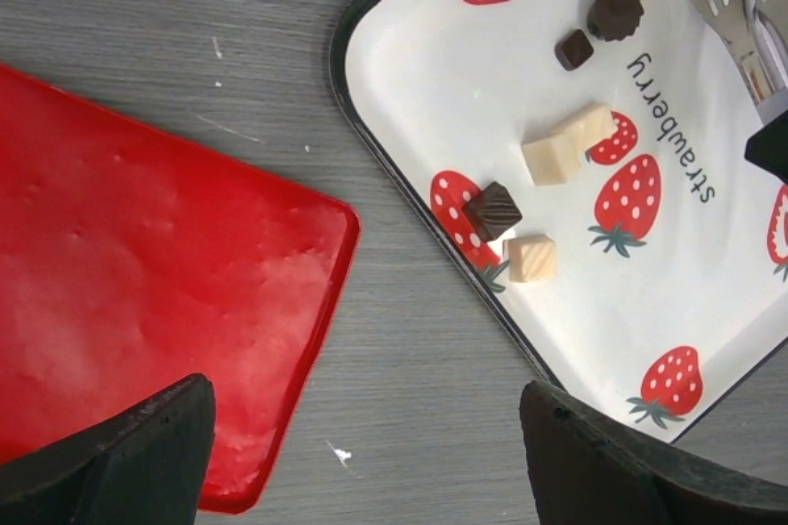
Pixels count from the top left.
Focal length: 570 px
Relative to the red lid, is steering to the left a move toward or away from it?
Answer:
toward
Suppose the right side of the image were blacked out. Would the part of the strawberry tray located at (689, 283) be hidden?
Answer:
yes
